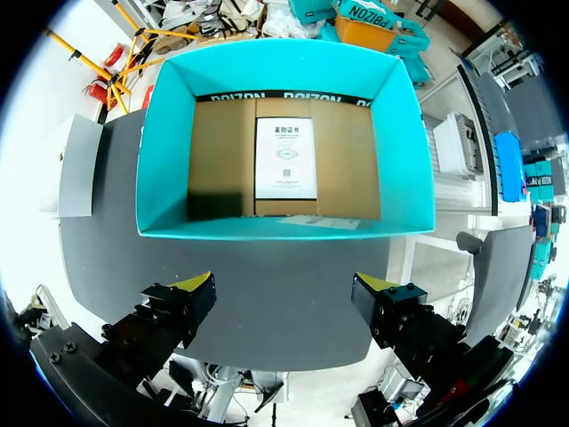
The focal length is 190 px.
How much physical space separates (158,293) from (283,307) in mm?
332

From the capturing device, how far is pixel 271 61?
9.41 inches

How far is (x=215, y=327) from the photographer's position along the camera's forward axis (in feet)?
1.15

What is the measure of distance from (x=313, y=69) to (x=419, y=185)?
258mm

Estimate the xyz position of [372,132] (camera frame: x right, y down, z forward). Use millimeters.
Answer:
(184, -170, 346)

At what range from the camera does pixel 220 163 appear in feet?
1.13

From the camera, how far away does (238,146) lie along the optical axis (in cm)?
34.4

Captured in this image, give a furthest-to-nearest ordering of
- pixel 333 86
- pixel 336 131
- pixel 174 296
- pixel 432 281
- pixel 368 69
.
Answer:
pixel 432 281 > pixel 336 131 > pixel 333 86 > pixel 368 69 > pixel 174 296

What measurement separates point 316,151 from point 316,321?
1.166 ft

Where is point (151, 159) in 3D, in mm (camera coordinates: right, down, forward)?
(-196, -76, 216)

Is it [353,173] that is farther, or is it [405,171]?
[353,173]

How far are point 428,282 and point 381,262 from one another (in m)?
1.29

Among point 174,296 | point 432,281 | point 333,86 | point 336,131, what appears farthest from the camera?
point 432,281

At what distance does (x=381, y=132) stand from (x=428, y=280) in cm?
143.1

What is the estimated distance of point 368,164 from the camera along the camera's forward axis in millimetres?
347

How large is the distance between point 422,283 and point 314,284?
1335 millimetres

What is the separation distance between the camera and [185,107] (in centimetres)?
29.3

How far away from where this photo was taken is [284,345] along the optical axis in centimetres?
35.5

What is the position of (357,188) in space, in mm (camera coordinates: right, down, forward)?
(141, -46, 348)

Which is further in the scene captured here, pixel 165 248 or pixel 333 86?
pixel 165 248

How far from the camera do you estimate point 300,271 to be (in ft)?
1.15

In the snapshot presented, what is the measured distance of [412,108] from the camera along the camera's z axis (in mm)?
208
